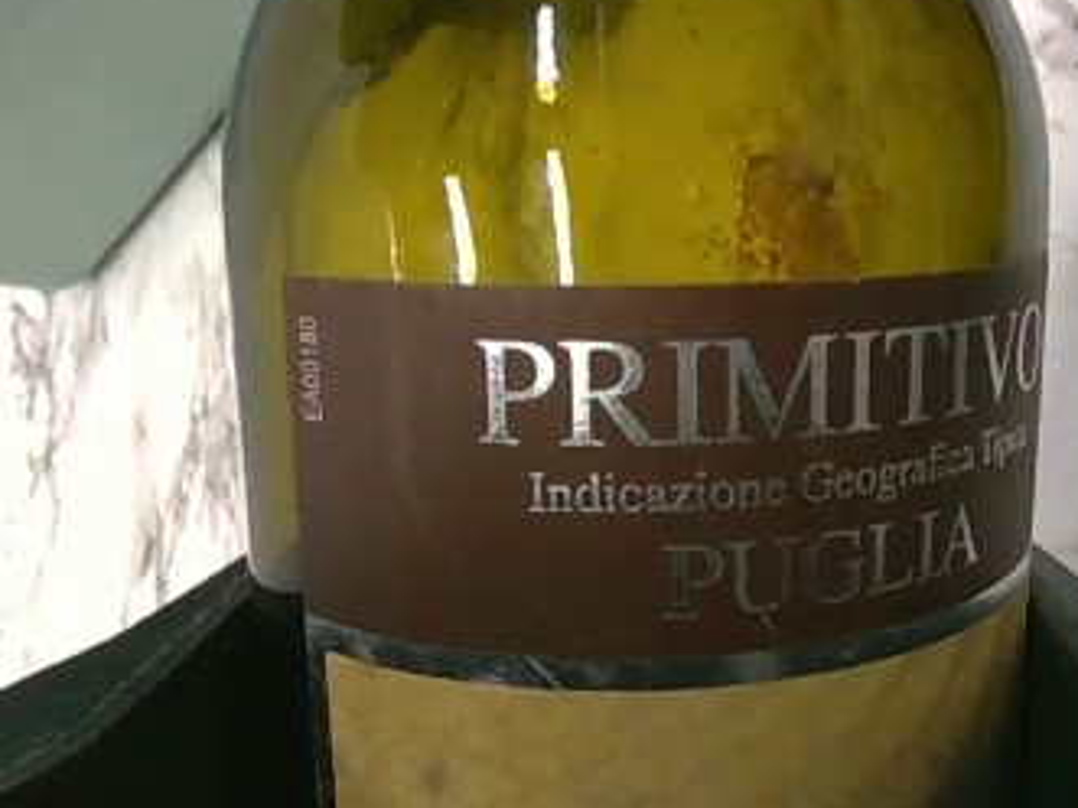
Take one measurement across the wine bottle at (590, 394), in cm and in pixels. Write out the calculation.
Physical size ≈ 6.5 cm
Endpoints: (245, 394), (1037, 394)
Size in the image = 1037 - 245 = 792 px
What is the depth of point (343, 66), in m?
0.094
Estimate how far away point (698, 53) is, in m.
0.089
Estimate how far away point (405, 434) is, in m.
0.090
